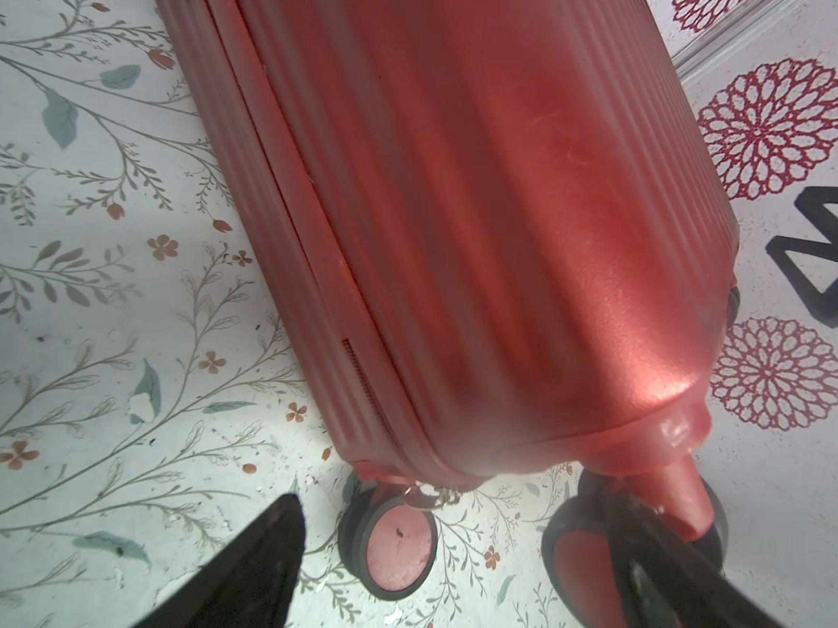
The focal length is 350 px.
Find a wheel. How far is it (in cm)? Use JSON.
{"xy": [386, 533], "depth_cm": 21.8}
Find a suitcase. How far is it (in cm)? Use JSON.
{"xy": [470, 173], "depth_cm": 11.0}
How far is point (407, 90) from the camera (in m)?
0.114
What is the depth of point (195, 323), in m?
0.227
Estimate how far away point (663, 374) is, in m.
0.102
